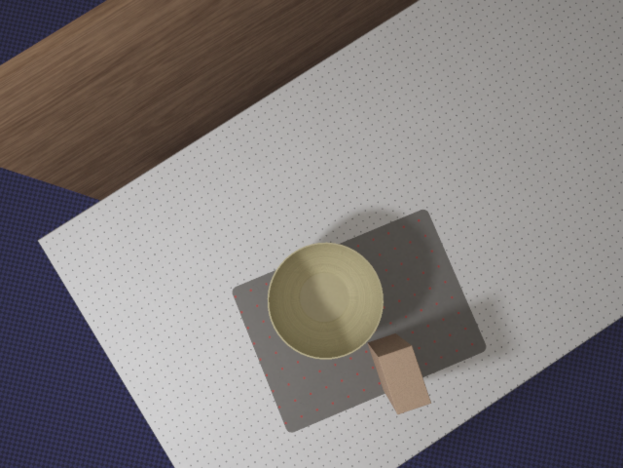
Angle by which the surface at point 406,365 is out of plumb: 90 deg
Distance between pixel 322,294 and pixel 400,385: 21 centimeters
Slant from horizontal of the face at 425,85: 0 deg
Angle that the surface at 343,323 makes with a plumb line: 49 deg
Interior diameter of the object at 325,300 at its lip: 17 centimeters
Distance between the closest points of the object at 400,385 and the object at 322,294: 2 centimeters
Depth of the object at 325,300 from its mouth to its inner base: 9 centimeters
